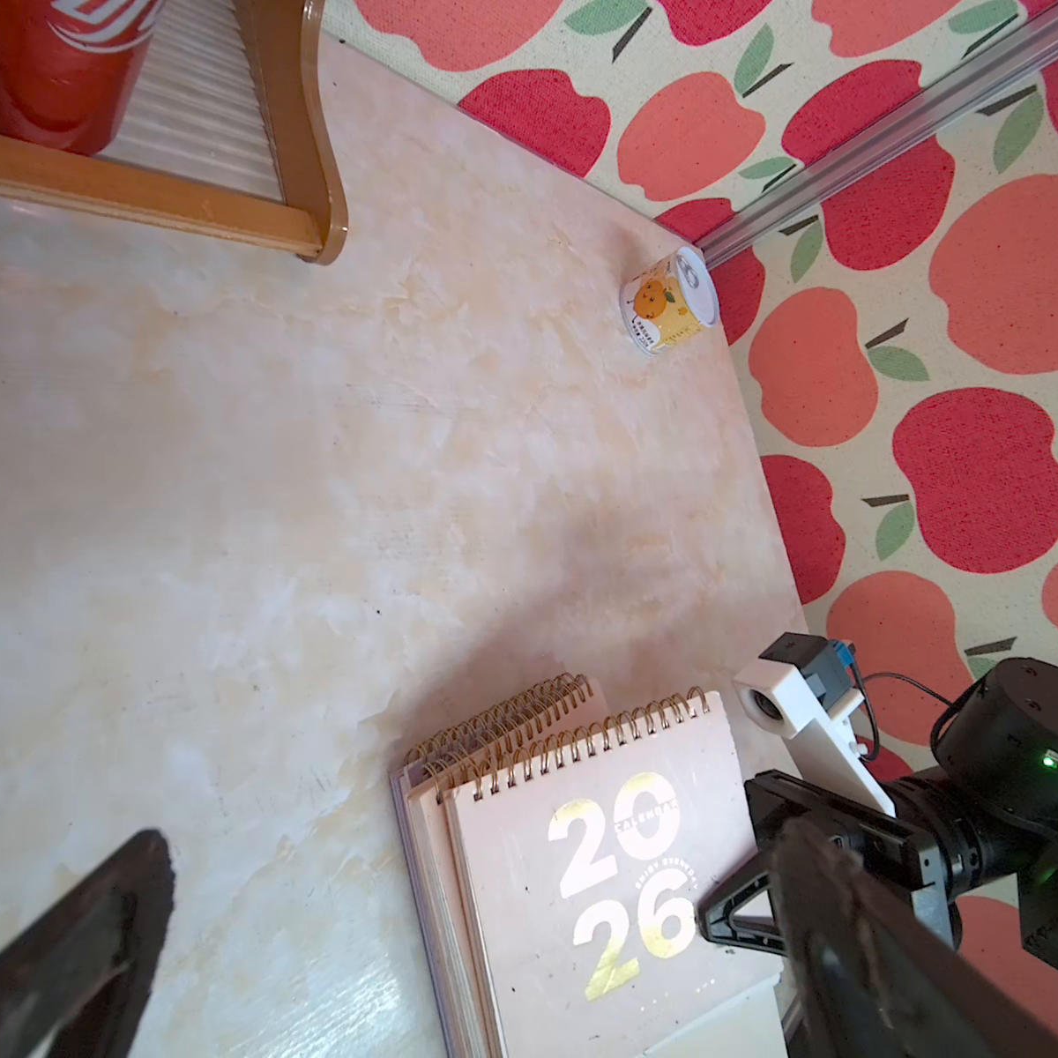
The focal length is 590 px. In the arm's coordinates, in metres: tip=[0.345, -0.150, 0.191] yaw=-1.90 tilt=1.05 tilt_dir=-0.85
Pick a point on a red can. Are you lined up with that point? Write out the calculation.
Red can: at (41, 63)
Spot straight below the gripper: (152, 807)
Gap right in the picture: about -0.092 m
Gap up in the picture: about 0.226 m
Picture right, in the arm's axes = (cos(yaw), sin(yaw)) = (cos(-1.90), sin(-1.90)) = (-0.323, -0.946)
Picture up, in the arm's axes = (-sin(yaw), cos(yaw)) = (0.946, -0.323)
Move = gap right * picture right + gap up * picture up = -0.092 * (-0.323, -0.946) + 0.226 * (0.946, -0.323) = (0.244, 0.014) m
New position = tip + move = (0.345, -0.150) + (0.244, 0.014) = (0.589, -0.136) m
Length of the move = sqrt(0.244^2 + 0.014^2) = 0.244 m
Lined up (within 0.02 m)? 0.244 >= 0.02, so no
